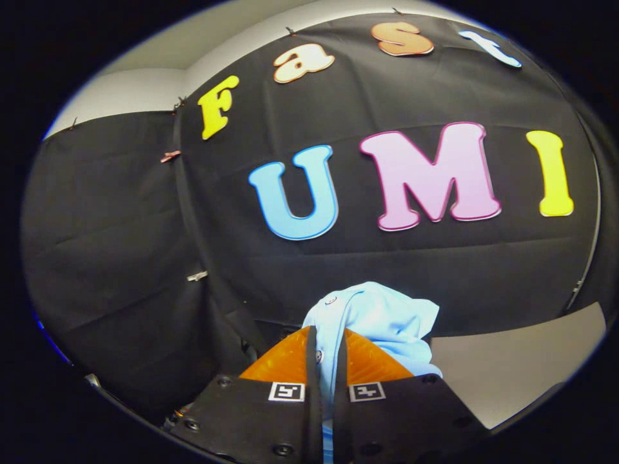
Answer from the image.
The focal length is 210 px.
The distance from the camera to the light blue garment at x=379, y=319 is 13.7 cm.
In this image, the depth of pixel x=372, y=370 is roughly 7.7 cm.
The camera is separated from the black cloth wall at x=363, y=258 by 64.0 cm.
